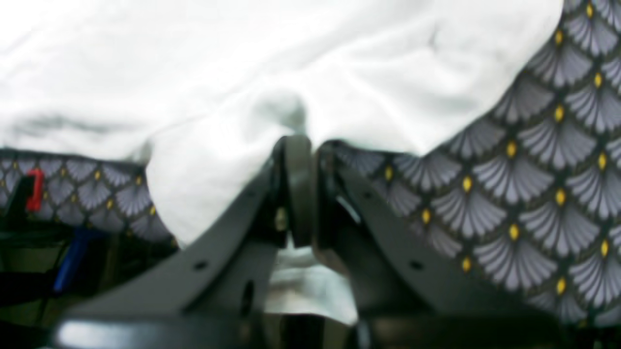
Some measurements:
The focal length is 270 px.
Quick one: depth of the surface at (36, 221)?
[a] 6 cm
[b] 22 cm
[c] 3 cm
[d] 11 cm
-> b
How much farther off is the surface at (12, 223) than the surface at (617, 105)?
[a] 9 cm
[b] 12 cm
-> a
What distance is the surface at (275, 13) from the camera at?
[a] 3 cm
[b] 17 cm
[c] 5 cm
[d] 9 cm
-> b
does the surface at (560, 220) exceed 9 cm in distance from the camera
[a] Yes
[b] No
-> a
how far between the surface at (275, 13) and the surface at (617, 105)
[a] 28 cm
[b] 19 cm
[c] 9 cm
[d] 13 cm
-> b
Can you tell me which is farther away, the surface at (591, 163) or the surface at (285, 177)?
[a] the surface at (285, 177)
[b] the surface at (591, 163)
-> b
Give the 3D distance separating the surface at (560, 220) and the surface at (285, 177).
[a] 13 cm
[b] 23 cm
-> a
